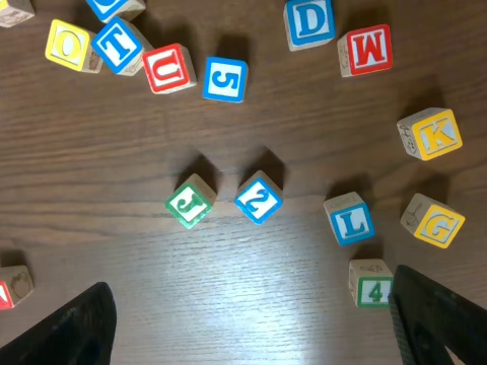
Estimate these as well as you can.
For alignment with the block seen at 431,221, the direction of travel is right.
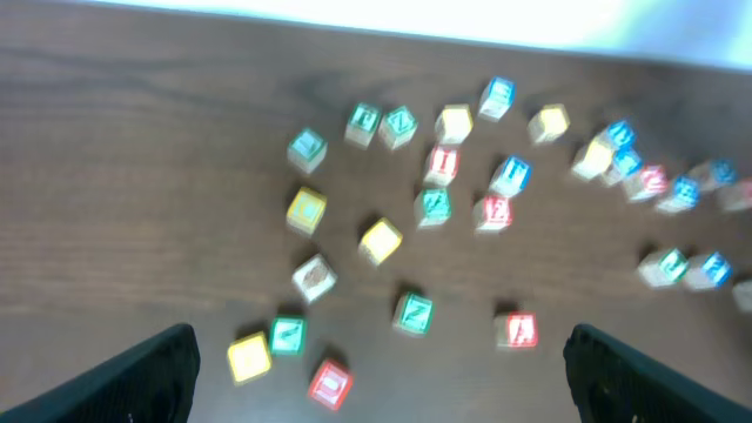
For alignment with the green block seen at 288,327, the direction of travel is left.
